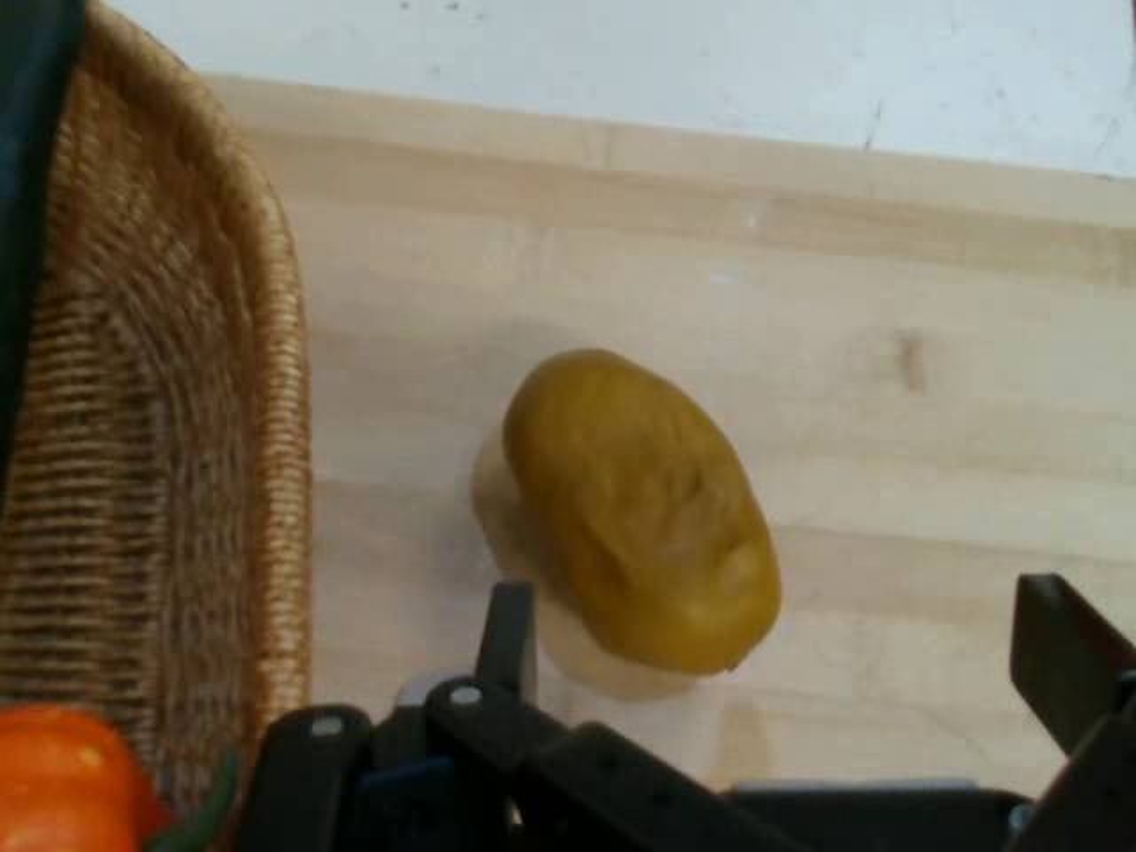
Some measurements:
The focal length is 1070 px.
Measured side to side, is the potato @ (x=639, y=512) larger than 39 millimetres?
Yes
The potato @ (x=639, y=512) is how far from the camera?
It's roughly 25.7 centimetres from the lens.
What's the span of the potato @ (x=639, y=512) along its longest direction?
Estimated 9.2 centimetres.
